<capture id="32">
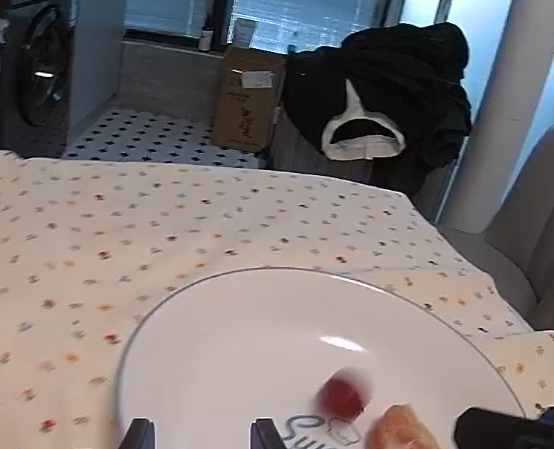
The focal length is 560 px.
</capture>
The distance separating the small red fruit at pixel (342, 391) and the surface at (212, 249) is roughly 16 centimetres.
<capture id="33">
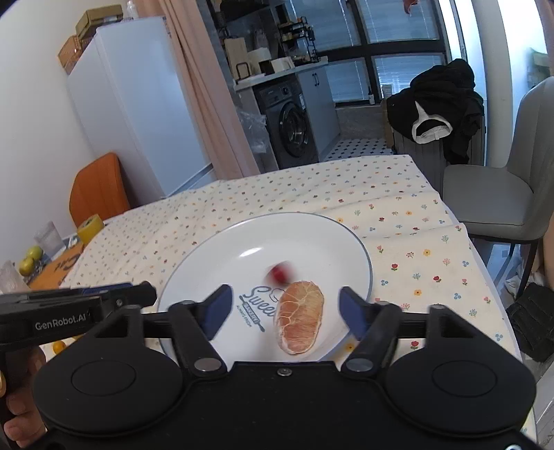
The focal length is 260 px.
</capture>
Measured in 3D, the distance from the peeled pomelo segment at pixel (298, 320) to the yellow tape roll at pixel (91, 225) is 60 centimetres.
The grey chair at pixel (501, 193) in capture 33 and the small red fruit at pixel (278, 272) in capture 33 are 92 centimetres apart.
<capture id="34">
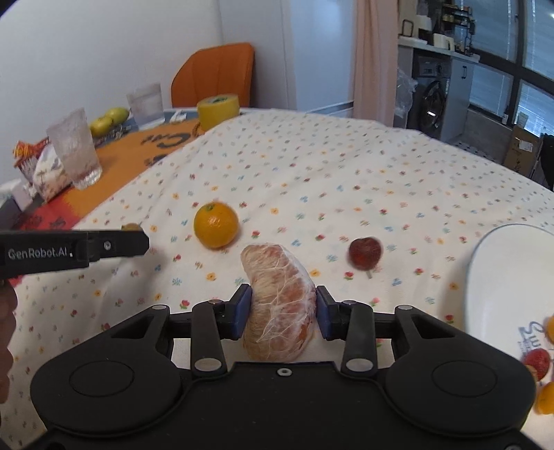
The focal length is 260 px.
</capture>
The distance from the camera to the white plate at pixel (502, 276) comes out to 15 centimetres.
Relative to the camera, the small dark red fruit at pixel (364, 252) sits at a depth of 18 centimetres.
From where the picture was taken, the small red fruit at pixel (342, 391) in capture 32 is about 27 centimetres away.
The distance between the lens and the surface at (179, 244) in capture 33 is 38 centimetres.
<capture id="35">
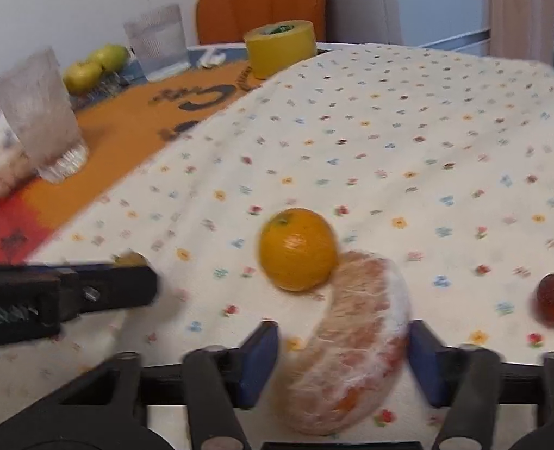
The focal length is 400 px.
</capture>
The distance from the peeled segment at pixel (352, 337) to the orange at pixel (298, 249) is 5 centimetres.
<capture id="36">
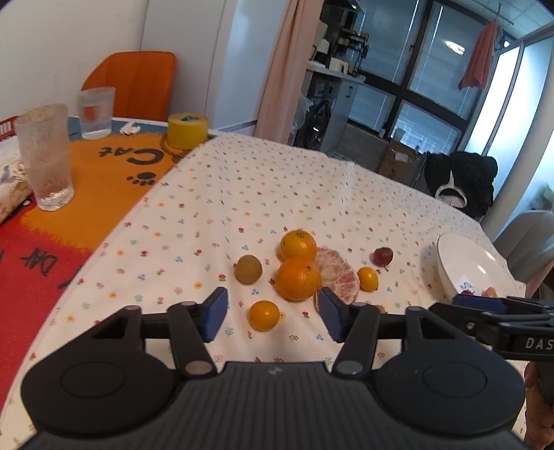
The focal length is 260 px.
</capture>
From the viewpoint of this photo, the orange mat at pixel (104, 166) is 34 centimetres away.
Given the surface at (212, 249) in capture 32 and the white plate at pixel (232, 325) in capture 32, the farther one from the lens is the surface at (212, 249) in capture 32.
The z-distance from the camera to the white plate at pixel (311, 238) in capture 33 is 28 centimetres.
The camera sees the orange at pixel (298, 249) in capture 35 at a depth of 18 centimetres.
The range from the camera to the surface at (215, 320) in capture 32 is 29 centimetres.
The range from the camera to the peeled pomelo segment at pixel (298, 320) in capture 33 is 20 centimetres.
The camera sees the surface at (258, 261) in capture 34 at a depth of 15 centimetres.
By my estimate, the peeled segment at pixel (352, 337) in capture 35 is 15 centimetres from the camera.
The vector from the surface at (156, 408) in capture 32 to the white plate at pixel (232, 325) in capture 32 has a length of 8 centimetres.
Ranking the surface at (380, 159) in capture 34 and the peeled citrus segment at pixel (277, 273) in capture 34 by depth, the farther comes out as the surface at (380, 159) in capture 34.
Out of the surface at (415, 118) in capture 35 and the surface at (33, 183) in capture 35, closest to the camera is the surface at (415, 118) in capture 35.
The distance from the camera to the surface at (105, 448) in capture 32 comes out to 23 centimetres.
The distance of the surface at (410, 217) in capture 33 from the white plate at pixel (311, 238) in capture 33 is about 13 centimetres.
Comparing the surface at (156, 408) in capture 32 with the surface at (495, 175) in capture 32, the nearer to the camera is the surface at (156, 408) in capture 32.
